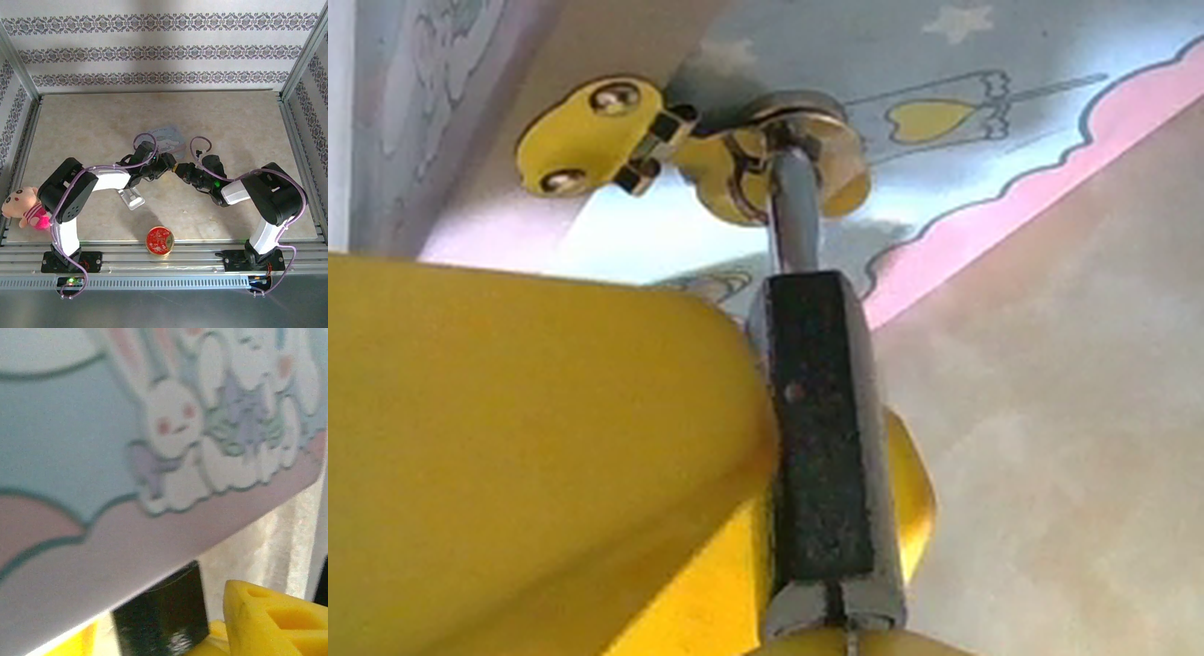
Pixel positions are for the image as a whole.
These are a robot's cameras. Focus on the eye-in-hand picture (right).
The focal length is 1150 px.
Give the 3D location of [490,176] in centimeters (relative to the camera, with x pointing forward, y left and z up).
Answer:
(11.0, 2.6, 1.4)

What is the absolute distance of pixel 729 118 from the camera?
0.107 meters

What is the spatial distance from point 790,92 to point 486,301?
3.5 cm

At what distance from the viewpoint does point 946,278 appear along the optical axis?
0.168m

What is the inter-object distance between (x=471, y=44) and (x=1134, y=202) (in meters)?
0.078

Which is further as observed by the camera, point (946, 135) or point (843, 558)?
point (946, 135)

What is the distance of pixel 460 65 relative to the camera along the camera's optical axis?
0.113 metres

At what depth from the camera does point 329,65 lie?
722 millimetres

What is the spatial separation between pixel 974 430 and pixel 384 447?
0.327ft

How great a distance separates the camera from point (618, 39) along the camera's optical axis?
9.2 centimetres

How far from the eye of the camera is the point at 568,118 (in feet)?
0.328

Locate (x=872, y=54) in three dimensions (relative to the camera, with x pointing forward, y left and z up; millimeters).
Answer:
(101, -10, 25)

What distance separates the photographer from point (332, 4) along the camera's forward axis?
72.3 centimetres

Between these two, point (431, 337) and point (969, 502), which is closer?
point (431, 337)

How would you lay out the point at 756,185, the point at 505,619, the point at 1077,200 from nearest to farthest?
1. the point at 505,619
2. the point at 756,185
3. the point at 1077,200

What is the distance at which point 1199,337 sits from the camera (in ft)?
0.413

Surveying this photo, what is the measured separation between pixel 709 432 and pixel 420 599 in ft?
0.081
